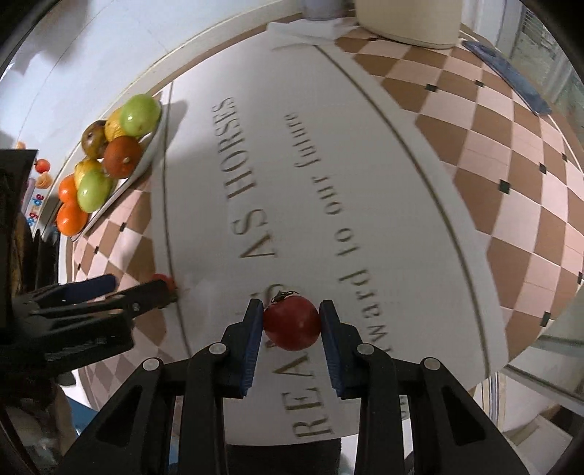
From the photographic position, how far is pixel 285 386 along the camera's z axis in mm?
137

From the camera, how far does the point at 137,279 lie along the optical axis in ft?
0.641

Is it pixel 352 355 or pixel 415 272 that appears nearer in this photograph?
pixel 352 355

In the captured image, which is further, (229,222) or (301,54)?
(301,54)

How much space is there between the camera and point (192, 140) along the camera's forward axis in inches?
8.30

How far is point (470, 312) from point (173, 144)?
327 mm

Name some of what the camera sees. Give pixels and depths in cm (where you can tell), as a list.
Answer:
- cream container (408, 18)
- plate (153, 145): 20.4 cm
- white cloth (306, 31)

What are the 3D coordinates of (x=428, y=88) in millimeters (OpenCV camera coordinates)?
(135, -156, 148)

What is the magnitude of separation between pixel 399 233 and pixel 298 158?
9.6 centimetres

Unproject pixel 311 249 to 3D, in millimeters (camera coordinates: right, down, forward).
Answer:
(14, 1, 151)

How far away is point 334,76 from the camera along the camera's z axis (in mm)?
178

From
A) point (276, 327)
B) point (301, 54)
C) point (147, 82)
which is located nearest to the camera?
point (276, 327)

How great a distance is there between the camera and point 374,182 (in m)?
0.148

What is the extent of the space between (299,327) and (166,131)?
0.282 m

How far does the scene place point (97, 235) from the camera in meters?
0.242

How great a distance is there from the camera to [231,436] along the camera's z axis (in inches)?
5.41

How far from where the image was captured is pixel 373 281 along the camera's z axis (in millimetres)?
136

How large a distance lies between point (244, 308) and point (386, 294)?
0.324 feet
